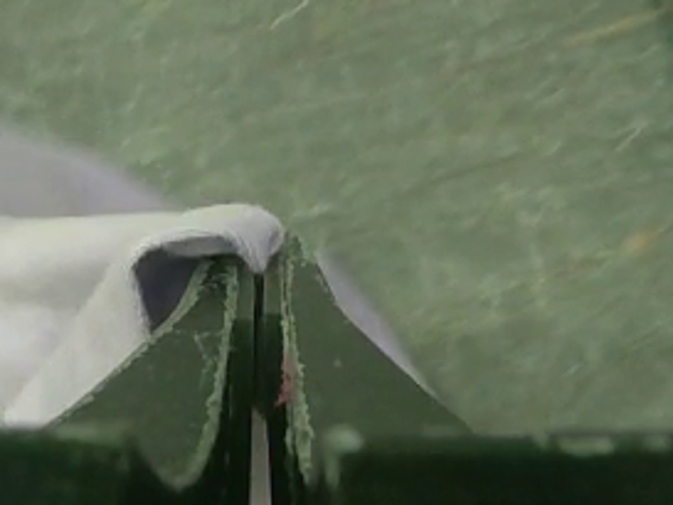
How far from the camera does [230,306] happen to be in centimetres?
11.1

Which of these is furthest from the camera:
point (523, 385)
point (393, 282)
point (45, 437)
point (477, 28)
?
point (477, 28)

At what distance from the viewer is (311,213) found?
64.6 centimetres

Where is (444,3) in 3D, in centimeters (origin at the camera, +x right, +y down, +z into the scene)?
(8.2, -18.9, 72.3)

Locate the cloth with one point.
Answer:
(82, 279)

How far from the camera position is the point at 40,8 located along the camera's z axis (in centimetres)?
77.6

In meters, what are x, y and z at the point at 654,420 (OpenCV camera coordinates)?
(0.173, 0.090, 0.555)

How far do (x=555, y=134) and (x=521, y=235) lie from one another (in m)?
0.083

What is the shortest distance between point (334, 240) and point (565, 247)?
0.145 m

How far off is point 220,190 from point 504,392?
23.2cm

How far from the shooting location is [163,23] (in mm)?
750

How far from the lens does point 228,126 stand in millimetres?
691

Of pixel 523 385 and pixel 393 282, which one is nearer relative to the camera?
pixel 523 385

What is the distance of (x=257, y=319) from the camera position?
0.362 feet

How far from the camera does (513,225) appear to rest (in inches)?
24.59

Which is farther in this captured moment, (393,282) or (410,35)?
(410,35)

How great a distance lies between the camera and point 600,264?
0.604 meters

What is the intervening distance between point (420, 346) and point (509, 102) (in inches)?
7.52
